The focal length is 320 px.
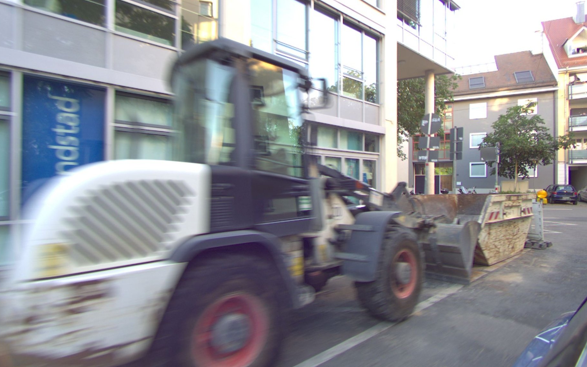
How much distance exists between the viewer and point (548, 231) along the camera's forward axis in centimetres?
968

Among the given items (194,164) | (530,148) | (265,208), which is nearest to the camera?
(194,164)

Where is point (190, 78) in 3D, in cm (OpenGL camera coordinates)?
(-88, 86, -268)

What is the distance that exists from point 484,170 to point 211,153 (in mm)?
35944

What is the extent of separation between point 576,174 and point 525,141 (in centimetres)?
1576

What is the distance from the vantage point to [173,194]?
2.07 meters

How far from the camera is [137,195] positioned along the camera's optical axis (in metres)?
1.98

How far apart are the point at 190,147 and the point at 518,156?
29768mm

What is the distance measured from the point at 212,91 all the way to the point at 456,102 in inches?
1428

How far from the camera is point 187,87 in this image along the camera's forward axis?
127 inches

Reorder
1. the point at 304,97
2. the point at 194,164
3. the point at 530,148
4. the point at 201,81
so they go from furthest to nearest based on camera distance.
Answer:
the point at 530,148 → the point at 304,97 → the point at 201,81 → the point at 194,164

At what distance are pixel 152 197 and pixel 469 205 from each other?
8.71 metres

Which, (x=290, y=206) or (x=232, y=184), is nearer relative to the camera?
(x=232, y=184)

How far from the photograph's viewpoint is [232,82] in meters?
2.55

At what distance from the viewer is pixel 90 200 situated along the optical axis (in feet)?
6.01

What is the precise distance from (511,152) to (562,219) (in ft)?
52.5

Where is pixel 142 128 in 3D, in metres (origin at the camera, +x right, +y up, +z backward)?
(-1.29, 0.45, -2.67)

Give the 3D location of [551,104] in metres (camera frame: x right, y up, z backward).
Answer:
(23.97, 7.10, -29.90)

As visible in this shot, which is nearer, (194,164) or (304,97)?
(194,164)

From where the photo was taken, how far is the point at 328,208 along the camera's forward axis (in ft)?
12.0

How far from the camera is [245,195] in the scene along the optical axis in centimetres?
248

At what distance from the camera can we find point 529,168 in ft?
88.7

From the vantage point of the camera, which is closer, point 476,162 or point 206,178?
point 206,178
